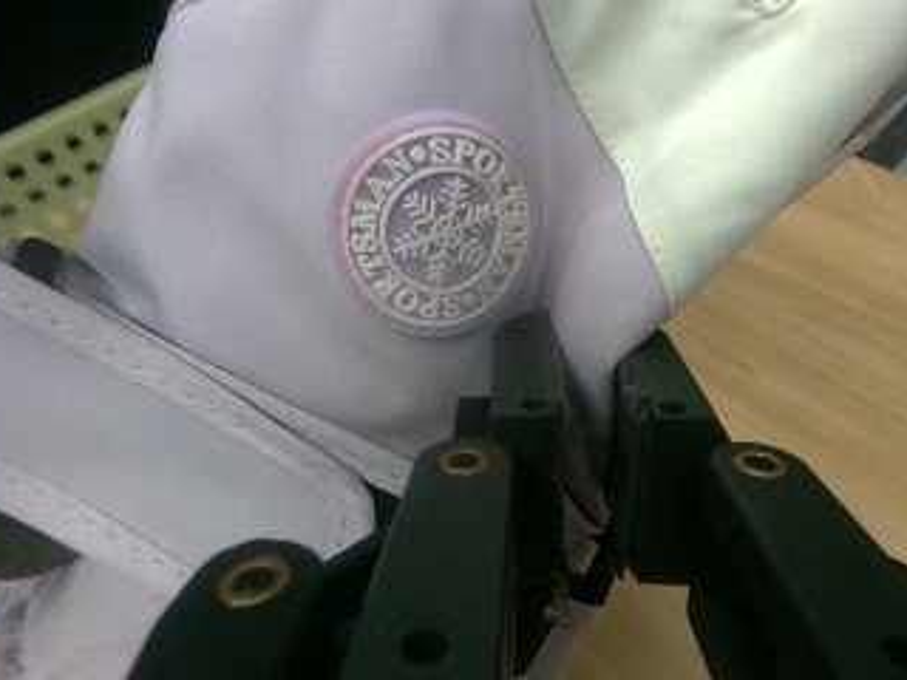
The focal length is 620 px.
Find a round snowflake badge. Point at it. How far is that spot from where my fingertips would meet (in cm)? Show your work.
Where the fingertips would meet: at (563, 375), depth ≈ 11.2 cm
Round snowflake badge: at (435, 222), depth ≈ 9.2 cm
Forward = object depth - fingertip depth = 9.2 - 11.2 = -2.0 cm
Right of the fingertips ≈ -2.1 cm
Down from the fingertips ≈ -2.4 cm
Straight-line distance = √(forward² + right² + down²) = √((-2.0)² + (-2.1)² + (-2.4)²) = 3.8 cm
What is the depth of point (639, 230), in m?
0.093
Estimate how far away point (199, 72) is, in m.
0.086
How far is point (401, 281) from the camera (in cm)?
9.4
